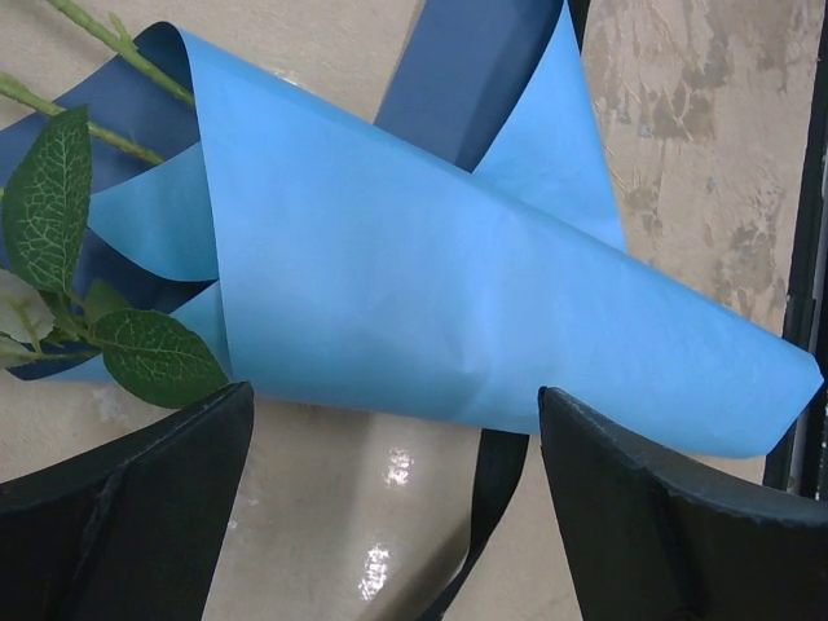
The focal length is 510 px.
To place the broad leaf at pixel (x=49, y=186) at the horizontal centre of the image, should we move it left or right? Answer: right
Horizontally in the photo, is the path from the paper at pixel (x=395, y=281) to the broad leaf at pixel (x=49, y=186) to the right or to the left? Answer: left
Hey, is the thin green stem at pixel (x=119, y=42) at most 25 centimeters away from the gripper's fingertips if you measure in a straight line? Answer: Yes
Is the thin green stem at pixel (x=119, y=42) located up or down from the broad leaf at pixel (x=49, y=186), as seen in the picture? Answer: up
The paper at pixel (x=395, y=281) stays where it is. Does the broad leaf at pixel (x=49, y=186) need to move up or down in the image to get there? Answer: down
